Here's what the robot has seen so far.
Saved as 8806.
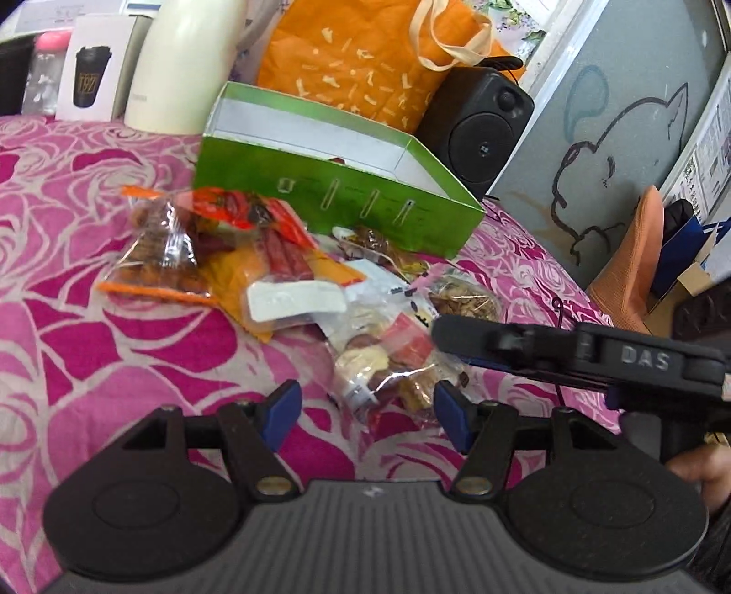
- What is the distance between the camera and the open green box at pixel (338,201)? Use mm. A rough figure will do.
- 271 mm
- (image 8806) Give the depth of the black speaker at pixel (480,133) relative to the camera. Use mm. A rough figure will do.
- 437 mm
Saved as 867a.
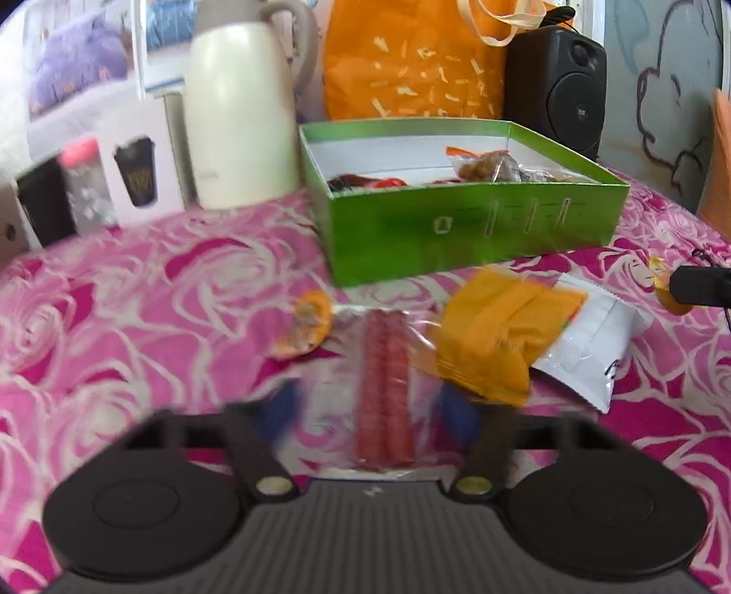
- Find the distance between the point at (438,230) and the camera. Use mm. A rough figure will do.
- 216 mm
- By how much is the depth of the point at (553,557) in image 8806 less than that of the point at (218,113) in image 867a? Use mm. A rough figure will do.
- 242 mm
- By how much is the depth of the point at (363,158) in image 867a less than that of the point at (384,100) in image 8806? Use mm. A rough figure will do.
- 73 mm
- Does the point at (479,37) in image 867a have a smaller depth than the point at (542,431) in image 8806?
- nope
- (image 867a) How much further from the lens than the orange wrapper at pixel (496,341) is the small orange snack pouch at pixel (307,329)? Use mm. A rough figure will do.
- 24 mm
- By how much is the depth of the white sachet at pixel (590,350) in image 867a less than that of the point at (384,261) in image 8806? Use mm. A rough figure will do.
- 129 mm
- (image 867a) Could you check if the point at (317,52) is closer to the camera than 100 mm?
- nope
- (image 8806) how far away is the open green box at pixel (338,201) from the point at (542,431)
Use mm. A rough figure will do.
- 235 mm
